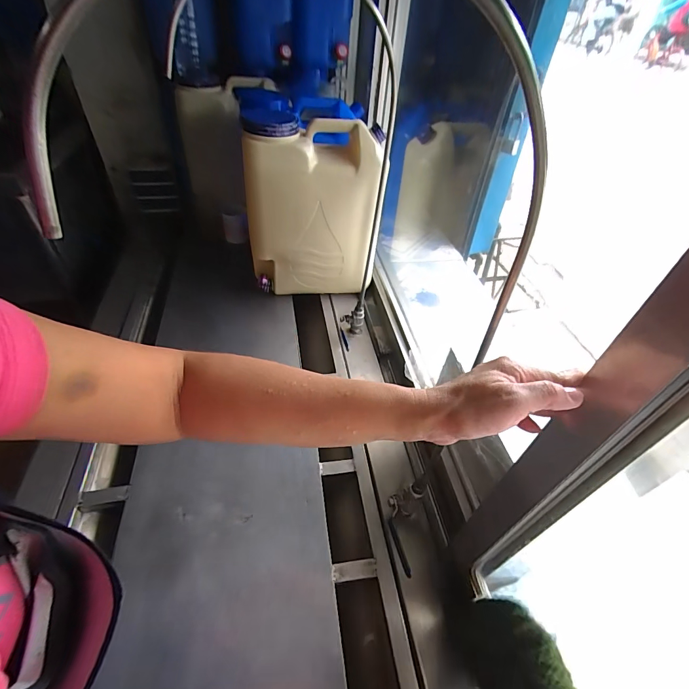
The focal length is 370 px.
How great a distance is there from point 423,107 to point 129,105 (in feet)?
3.188

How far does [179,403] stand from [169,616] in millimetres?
407

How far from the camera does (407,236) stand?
1.381 meters

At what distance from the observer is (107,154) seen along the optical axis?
4.533 feet

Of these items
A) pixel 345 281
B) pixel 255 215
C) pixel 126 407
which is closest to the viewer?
pixel 126 407

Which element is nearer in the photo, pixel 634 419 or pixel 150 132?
pixel 634 419

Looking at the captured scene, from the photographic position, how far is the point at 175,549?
0.578 meters

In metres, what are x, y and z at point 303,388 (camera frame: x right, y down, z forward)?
(-0.033, 0.035, 0.295)

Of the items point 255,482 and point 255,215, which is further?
point 255,215

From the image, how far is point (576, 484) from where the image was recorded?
334 mm

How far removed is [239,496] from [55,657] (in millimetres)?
401

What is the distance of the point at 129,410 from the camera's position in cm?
26.9

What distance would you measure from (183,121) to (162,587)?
1.185 m

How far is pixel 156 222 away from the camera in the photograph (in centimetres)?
144.0

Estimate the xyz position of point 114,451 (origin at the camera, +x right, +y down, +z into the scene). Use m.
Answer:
(-0.444, 0.207, 0.713)

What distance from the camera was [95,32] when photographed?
1091 mm

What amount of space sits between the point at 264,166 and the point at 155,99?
71.2 centimetres

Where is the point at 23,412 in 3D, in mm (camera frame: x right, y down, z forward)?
(-187, 39, 215)

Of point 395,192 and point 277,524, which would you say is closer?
point 277,524

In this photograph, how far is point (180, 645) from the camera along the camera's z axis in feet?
1.632

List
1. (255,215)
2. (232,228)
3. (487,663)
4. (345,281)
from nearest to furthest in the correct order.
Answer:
(487,663) → (255,215) → (345,281) → (232,228)

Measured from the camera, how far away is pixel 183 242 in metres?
1.496

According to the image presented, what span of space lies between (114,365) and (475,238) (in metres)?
1.348
